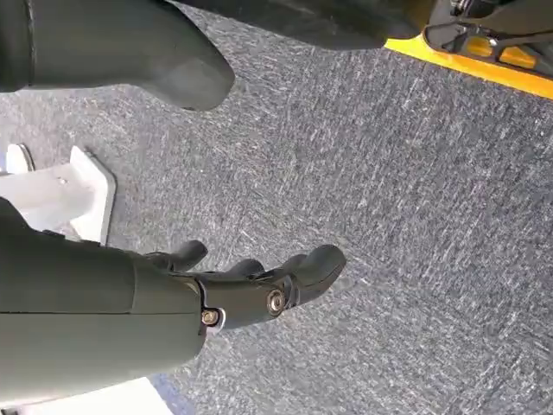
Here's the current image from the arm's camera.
What's the depth of the spot at pixel (x=28, y=162) in this frame? -> 53.9 in
Where along the depth axis is the spot at pixel (x=217, y=264), counting from the camera? -> 31.4 in
Give me the depth of the spot at pixel (x=305, y=237). -> 25.6 in
Distance of the spot at pixel (x=292, y=379) from the lens? -> 27.7 in
Is it more than 41 in from the camera to the spot at pixel (x=516, y=310)? -> no
Say the depth of the spot at pixel (x=431, y=350). -> 21.5 in
